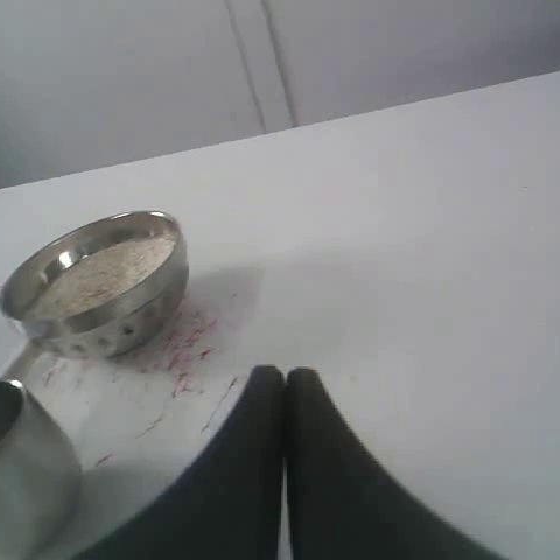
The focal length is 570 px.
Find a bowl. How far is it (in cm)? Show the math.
Position in the image: (111, 321)
Edges: (23, 329), (185, 248)
Span in pixels = √((185 − 23)² + (329 − 248)²) = 181 px
True span ≈ 12.5 cm
Distance = focal length × true span / span in pixels = 570 × 12.5 / 181 = 39.4 cm
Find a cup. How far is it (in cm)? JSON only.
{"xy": [6, 478], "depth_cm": 27.9}
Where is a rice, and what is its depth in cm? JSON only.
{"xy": [104, 274], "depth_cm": 44.8}
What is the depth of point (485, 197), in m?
0.483
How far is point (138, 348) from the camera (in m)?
0.439
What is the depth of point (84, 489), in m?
0.342
